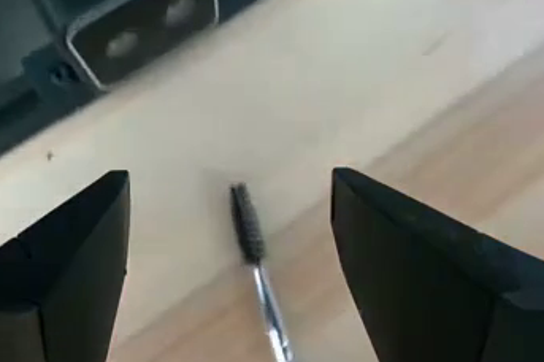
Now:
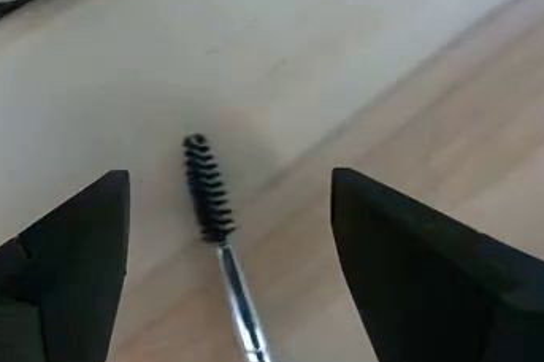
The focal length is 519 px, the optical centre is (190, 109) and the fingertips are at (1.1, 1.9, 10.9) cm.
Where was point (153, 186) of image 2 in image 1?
[207, 224]
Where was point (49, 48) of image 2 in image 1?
[135, 117]
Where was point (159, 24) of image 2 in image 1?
[214, 100]
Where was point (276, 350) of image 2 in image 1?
[297, 346]
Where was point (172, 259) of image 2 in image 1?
[217, 279]
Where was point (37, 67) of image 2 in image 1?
[125, 131]
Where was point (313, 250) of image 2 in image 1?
[328, 272]
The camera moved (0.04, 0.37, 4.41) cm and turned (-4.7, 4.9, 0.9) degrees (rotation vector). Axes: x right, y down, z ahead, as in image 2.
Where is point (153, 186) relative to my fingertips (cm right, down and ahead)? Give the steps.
In image 1: (207, 224)
Lens distortion: small
Without the rotation = (207, 224) rotated by (4.7, -4.9, -0.9) degrees = (164, 180)
Shift in x = 164 - 153 = 11 px
Pixels from centre = 164 - 190 = -26 px
Depth = (focal length * move right - pixels from centre * move ahead) / shift = (519 * 0.04 - (-26) * 4.41) / 11 = (20.76 - (-114.66)) / 11 = 135.42 / 11 = 12.3 cm
Right of the camera = (x - centre x) * depth / focal length = (153 - 190) * 12.3 / 519 = -0.9 cm
Down from the camera = (y - centre y) * depth / focal length = (186 - 109) * 12.3 / 519 = 1.8 cm
From the fingertips = (right, down, depth) - fingertips = (-0.9, 1.8, 12.3) - (1.1, 1.9, 10.9) = (-2.0, -0.1, 1.4) cm
Between the fingers? maybe
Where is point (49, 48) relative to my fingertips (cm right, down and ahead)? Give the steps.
In image 1: (135, 117)
Lens distortion: small
Without the rotation = (135, 117) rotated by (4.7, -4.9, -0.9) degrees = (89, 75)
Shift in x = 89 - 49 = 40 px
Pixels from centre = 89 - 190 = -101 px
Depth = (focal length * move right - pixels from centre * move ahead) / shift = (519 * 0.04 - (-101) * 4.41) / 40 = (20.76 - (-445.41)) / 40 = 466.17 / 40 = 11.7 cm
Right of the camera = (x - centre x) * depth / focal length = (49 - 190) * 11.7 / 519 = -3.2 cm
Down from the camera = (y - centre y) * depth / focal length = (48 - 109) * 11.7 / 519 = -1.4 cm
From the fingertips = (right, down, depth) - fingertips = (-3.2, -1.4, 11.7) - (1.1, 1.9, 10.9) = (-4.3, -3.3, 0.8) cm
Between the fingers? no
